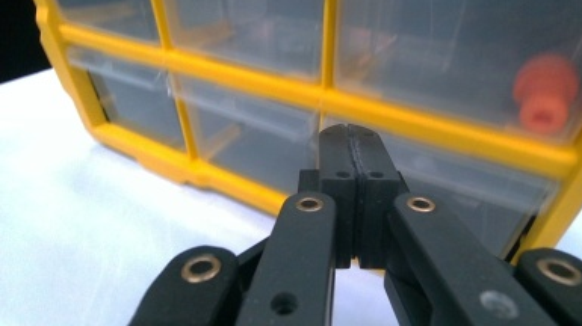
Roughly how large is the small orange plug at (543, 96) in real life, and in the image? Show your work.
Real size ≈ 3.3 cm
Edge pixels: (534, 132), (554, 54)
Size in pixels = √((554 - 534)² + (132 - 54)²) = 81 px
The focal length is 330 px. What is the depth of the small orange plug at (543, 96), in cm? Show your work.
Depth = focal length · real size / size in pixels = 330 · 3.3 / 81 = 13.4 cm
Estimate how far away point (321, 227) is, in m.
0.07
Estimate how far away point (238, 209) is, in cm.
26.8
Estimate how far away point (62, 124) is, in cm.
36.2
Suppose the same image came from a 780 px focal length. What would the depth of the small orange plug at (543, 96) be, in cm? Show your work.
Depth = focal length · real size / size in pixels = 780 · 3.3 / 81 = 31.8 cm
